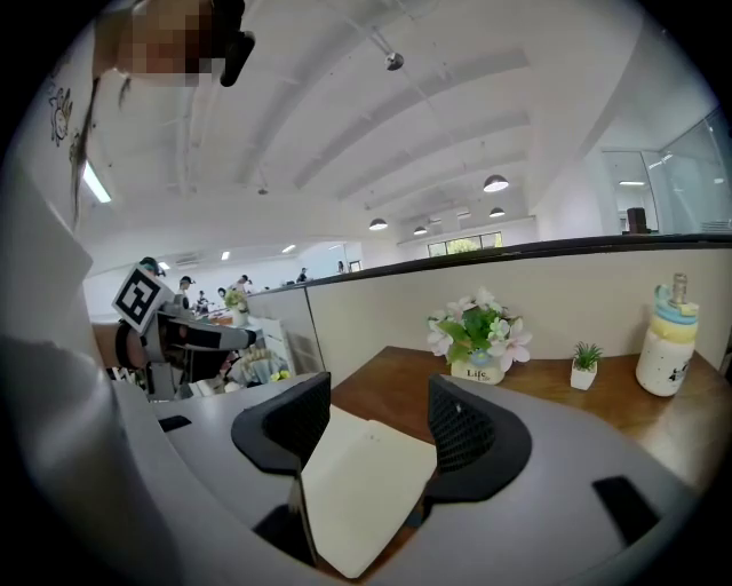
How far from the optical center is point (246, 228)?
3.548 m

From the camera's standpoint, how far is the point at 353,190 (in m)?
4.410

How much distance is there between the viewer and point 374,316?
0.626 metres

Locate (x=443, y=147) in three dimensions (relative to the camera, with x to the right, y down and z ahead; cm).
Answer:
(147.4, -306.4, 291.3)

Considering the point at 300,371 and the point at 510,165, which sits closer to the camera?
the point at 300,371

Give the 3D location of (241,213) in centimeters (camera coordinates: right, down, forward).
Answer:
(-323.0, -188.0, 340.3)

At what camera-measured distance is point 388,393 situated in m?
0.365

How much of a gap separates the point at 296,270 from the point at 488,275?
5797 millimetres

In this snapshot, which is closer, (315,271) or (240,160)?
(240,160)

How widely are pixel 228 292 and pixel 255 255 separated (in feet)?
14.070

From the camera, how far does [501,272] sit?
351mm

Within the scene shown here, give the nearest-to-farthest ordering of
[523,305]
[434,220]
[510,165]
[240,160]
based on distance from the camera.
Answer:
[523,305]
[240,160]
[510,165]
[434,220]

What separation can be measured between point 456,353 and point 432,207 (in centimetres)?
627.9

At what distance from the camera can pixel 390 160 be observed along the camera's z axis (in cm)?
342.4

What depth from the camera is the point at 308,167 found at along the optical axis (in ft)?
10.674

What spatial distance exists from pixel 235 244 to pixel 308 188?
7.750 feet

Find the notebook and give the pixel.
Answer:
[361, 486]

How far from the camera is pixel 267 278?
4830 millimetres
